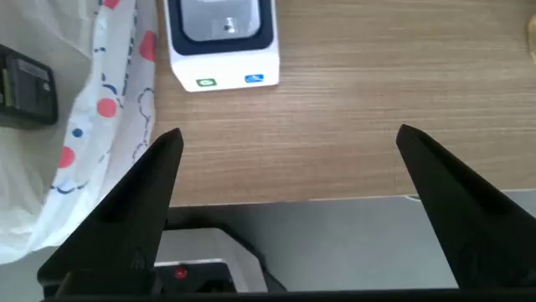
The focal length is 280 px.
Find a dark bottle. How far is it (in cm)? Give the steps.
Pixel: (24, 88)
Endpoints: (29, 57), (29, 128)
Size in the image = 128 - 57 = 71 px
Physical size ~ 6.6 cm
Distance = focal length * physical size / size in the image = 280 * 6.6 / 71 = 26.0 cm
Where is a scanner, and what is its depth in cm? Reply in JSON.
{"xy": [223, 38], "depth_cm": 23.0}
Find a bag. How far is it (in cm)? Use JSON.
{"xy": [100, 126], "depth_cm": 19.1}
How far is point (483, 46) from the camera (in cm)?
29.2
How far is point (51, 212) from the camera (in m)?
0.174
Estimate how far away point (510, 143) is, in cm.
28.6
